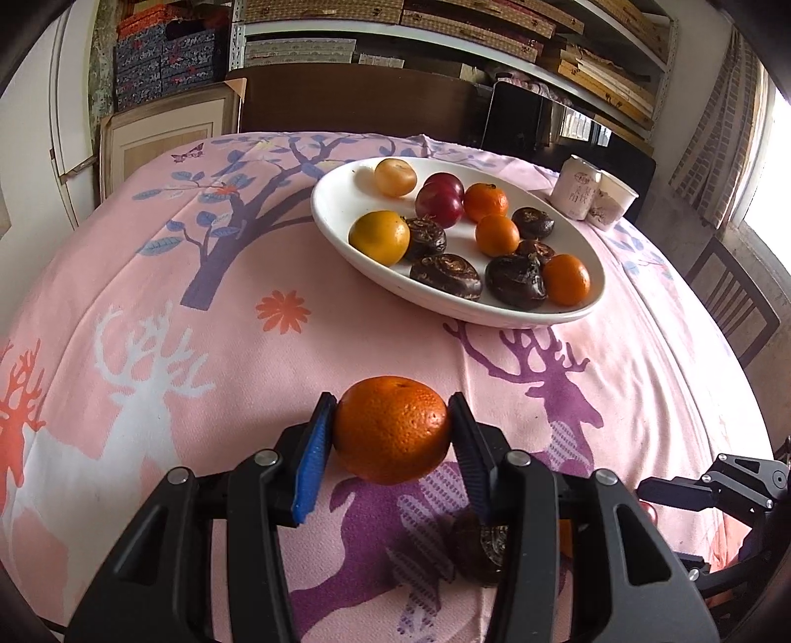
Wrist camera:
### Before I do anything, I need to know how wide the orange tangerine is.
4.3 cm

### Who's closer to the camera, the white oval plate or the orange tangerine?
the orange tangerine

